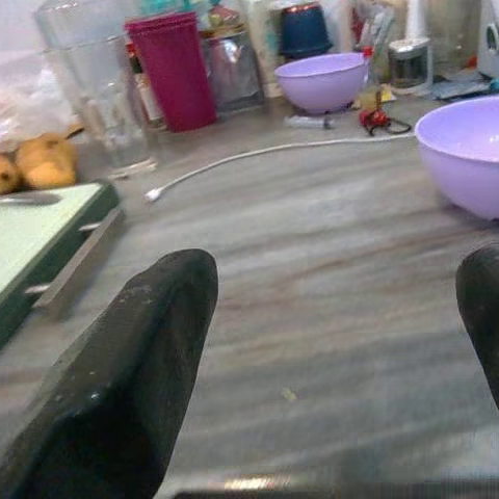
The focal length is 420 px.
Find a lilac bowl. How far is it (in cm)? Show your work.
Location: (320, 83)
Edge pixels: (282, 91), (366, 75)
Apparent size = √((366 − 282)² + (91 − 75)²) = 86 px
Real size ≈ 11.6 cm
Distance = focal length × real size / apparent size = 420 × 11.6 / 86 = 56.7 cm
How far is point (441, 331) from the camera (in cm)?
21.4
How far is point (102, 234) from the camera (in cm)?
34.2
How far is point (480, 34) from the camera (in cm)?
56.1
